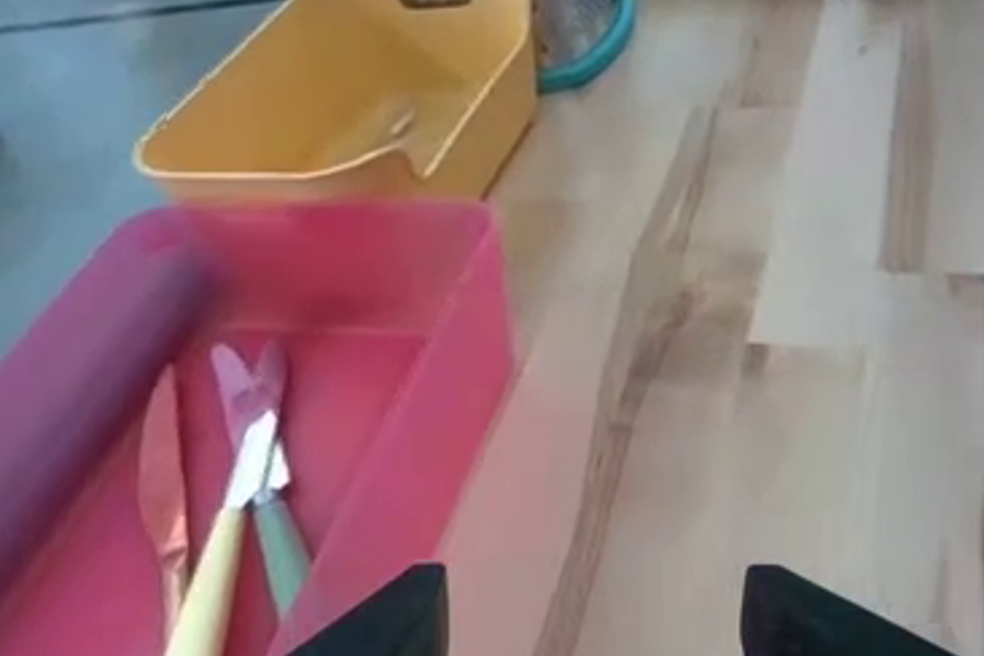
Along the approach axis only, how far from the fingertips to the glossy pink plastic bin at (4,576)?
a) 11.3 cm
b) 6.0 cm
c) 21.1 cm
c
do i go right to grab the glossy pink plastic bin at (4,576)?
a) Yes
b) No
b
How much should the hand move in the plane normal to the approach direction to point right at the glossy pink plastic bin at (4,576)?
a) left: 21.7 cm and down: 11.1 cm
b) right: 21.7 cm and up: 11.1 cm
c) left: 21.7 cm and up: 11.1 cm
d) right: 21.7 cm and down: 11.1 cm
a
